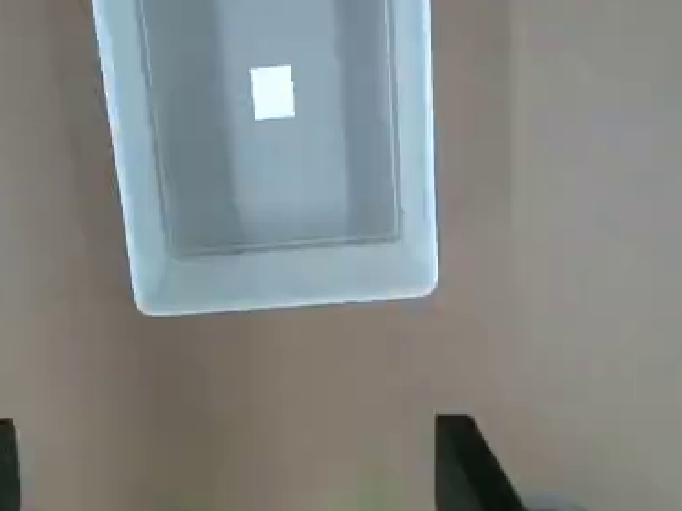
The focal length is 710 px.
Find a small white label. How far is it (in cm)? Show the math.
Position in the image: (272, 81)
Endpoints: (270, 66), (275, 117)
Apparent size = √((275 - 270)² + (117 - 66)²) = 51 px
Physical size ≈ 4.4 cm
Depth = focal length × physical size / apparent size = 710 × 4.4 / 51 = 61.3 cm
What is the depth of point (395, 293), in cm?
56.0
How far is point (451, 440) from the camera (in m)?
0.127
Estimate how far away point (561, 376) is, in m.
0.675
